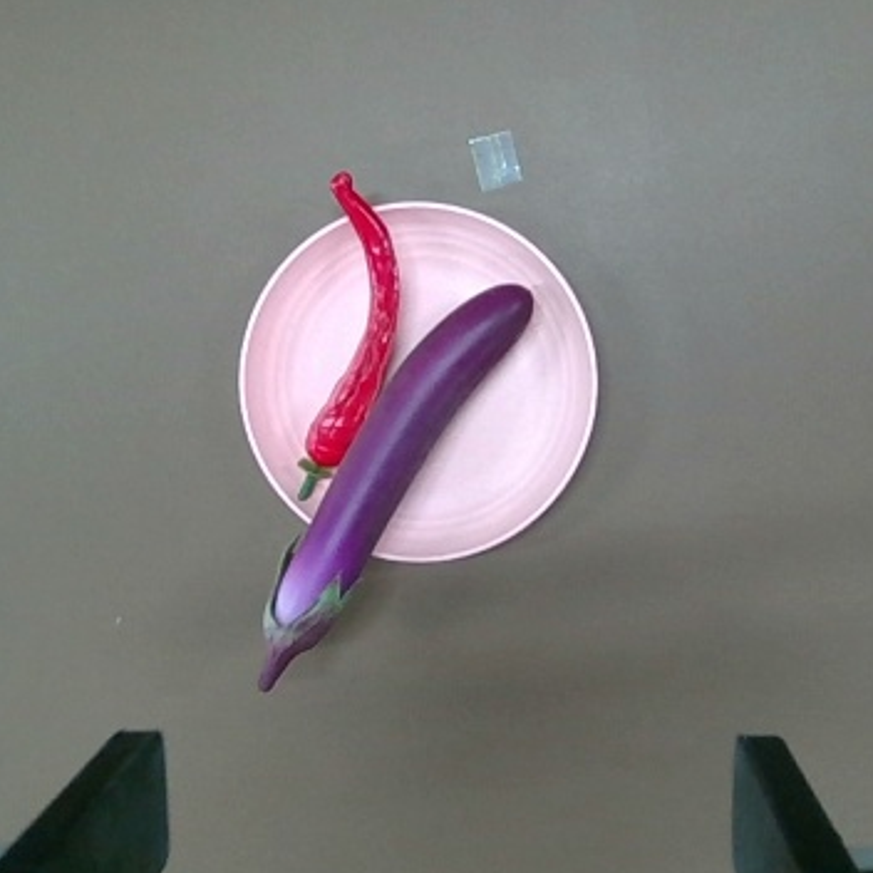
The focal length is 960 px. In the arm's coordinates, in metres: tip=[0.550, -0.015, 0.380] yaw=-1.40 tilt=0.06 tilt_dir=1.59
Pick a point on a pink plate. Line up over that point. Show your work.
Pink plate: pixel (502, 462)
Spot straight below the gripper: (536, 452)
Gap right in the image ≈ -0.019 m
Gap up in the image ≈ -0.006 m
Image right, in the arm's axes = (cos(yaw), sin(yaw)) = (cos(-1.40), sin(-1.40)) = (0.170, -0.985)
Image up, in the arm's axes = (-sin(yaw), cos(yaw)) = (0.985, 0.170)
Move = gap right * image right + gap up * image up = -0.019 * (0.170, -0.985) + (-0.006) * (0.985, 0.170) = (-0.009, 0.018) m
Goal = tip + move = (0.550, -0.015) + (-0.009, 0.018) = (0.541, 0.003) m
Length of the move = sqrt((-0.009)^2 + 0.018^2) = 0.02012 m
Lined up before the move (within 0.02 m)? 0.02012 >= 0.02, so no
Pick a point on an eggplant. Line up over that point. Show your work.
Eggplant: pixel (452, 358)
Spot straight below the gripper: (536, 452)
Gap right in the image ≈ -0.042 m
Gap up in the image ≈ 0.054 m
Image right, in the arm's axes = (cos(yaw), sin(yaw)) = (cos(-1.40), sin(-1.40)) = (0.170, -0.985)
Image up, in the arm's axes = (-sin(yaw), cos(yaw)) = (0.985, 0.170)
Move = gap right * image right + gap up * image up = -0.042 * (0.170, -0.985) + 0.054 * (0.985, 0.170) = (0.046, 0.051) m
Goal = tip + move = (0.550, -0.015) + (0.046, 0.051) = (0.596, 0.036) m
Length of the move = sqrt(0.046^2 + 0.051^2) = 0.069 m
Lined up before the move (within 0.02 m)? 0.069 >= 0.02, so no
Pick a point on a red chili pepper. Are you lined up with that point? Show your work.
Red chili pepper: pixel (338, 425)
Spot straight below the gripper: (536, 452)
Gap right in the image ≈ -0.108 m
Gap up in the image ≈ 0.018 m
Image right, in the arm's axes = (cos(yaw), sin(yaw)) = (cos(-1.40), sin(-1.40)) = (0.170, -0.985)
Image up, in the arm's axes = (-sin(yaw), cos(yaw)) = (0.985, 0.170)
Move = gap right * image right + gap up * image up = -0.108 * (0.170, -0.985) + 0.018 * (0.985, 0.170) = (-0.001, 0.109) m
Goal = tip + move = (0.550, -0.015) + (-0.001, 0.109) = (0.549, 0.094) m
Length of the move = sqrt((-0.001)^2 + 0.109^2) = 0.109 m
Lined up (within 0.02 m)? 0.109 >= 0.02, so no
